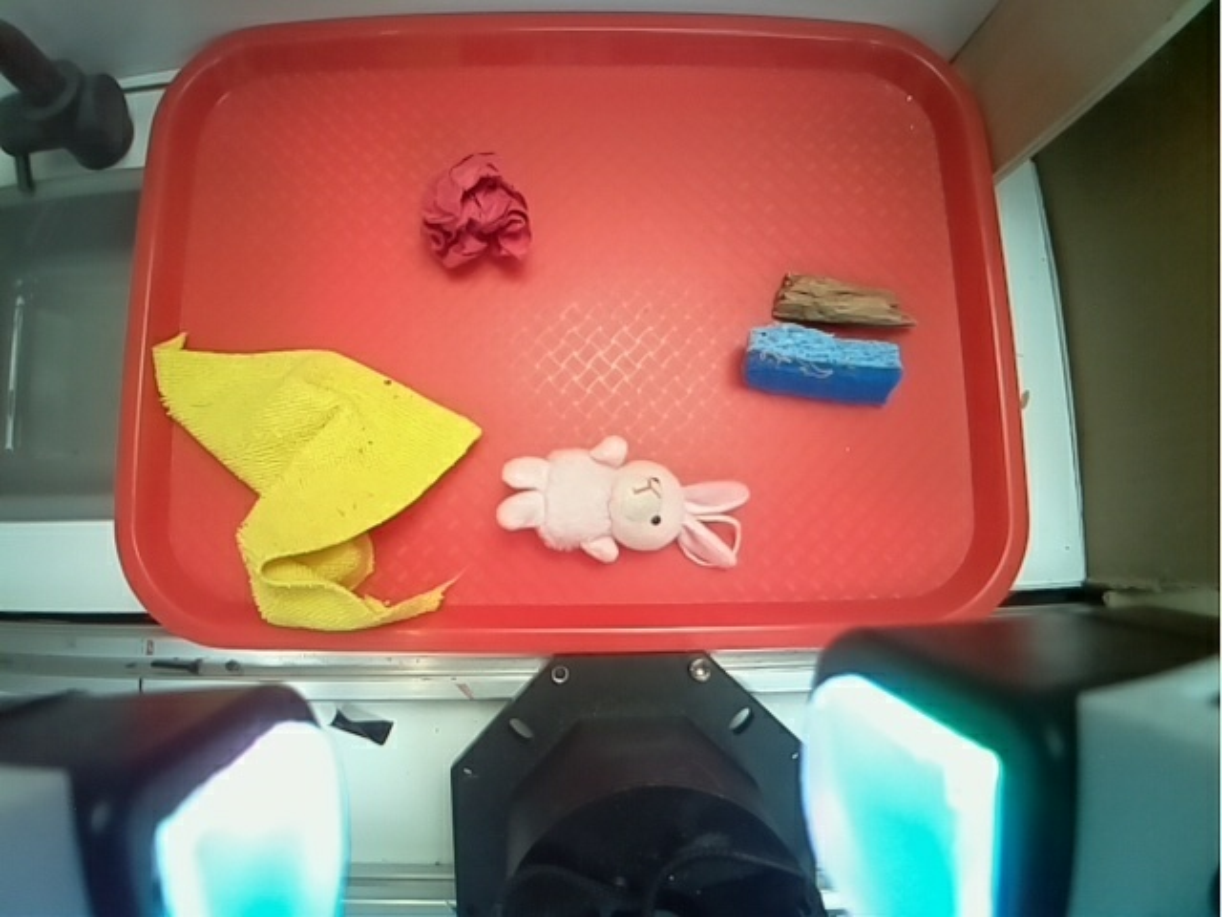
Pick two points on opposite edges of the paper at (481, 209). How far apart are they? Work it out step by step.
Physical size ≈ 5.0 cm
Edges: (420, 218), (526, 203)
Apparent size = √((526 - 420)² + (218 - 203)²) = 107 px
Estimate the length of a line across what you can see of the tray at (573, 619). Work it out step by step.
Physical size ≈ 41.5 cm
Edges: (130, 334), (1011, 334)
Apparent size = 1011 - 130 = 881 px
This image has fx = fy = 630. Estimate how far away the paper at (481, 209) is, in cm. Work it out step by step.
Distance = focal length × physical size / apparent size = 630 × 5.0 / 107 = 29.4 cm
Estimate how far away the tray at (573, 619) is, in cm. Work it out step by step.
Distance = focal length × physical size / apparent size = 630 × 41.5 / 881 = 29.7 cm
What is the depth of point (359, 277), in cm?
29.9
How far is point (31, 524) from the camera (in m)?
0.294
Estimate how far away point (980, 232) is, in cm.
29.6
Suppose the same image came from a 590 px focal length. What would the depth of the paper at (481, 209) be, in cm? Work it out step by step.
Distance = focal length × physical size / apparent size = 590 × 5.0 / 107 = 27.6 cm
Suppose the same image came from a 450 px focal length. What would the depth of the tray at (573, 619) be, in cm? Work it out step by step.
Distance = focal length × physical size / apparent size = 450 × 41.5 / 881 = 21.2 cm
